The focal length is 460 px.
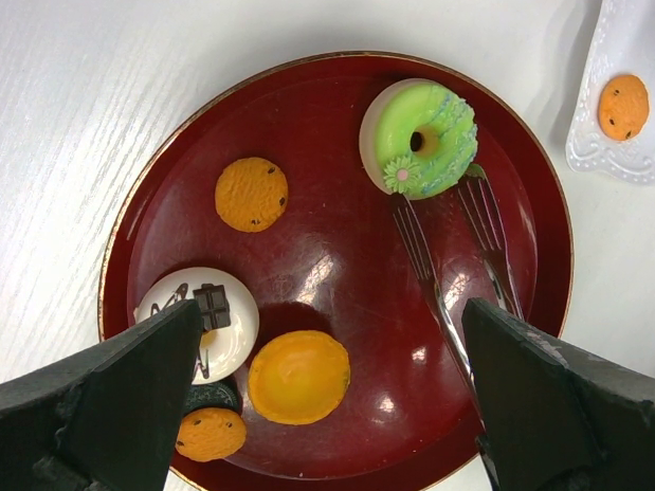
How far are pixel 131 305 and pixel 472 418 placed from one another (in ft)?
0.85

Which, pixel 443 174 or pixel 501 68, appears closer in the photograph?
pixel 443 174

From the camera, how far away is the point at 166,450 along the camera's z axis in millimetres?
119

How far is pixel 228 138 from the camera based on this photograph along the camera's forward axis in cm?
25.6

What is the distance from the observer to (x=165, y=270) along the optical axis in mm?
264

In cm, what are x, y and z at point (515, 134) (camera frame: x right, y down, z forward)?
(11.8, -6.9, 28.4)

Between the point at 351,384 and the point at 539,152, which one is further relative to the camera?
the point at 351,384

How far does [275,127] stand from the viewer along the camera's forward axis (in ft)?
0.86

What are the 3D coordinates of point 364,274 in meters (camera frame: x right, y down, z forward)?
(0.024, 0.019, 0.300)

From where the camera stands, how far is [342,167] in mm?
278

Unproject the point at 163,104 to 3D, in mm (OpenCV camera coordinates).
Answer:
(-88, -76, 248)

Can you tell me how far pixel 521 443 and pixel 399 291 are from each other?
0.679 ft

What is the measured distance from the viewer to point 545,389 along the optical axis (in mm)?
91

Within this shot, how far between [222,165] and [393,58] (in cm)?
11.1

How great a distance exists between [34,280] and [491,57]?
0.987ft

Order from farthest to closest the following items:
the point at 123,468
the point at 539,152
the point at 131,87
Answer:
the point at 539,152 > the point at 131,87 > the point at 123,468

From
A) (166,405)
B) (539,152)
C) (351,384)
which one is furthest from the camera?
(351,384)

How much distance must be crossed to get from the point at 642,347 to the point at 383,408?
0.24 meters

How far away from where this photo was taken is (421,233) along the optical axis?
0.30m

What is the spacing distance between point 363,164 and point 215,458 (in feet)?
0.68

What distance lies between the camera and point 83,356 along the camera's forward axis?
9.8 centimetres

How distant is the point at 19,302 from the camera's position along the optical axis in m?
0.25

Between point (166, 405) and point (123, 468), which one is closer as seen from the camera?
point (123, 468)
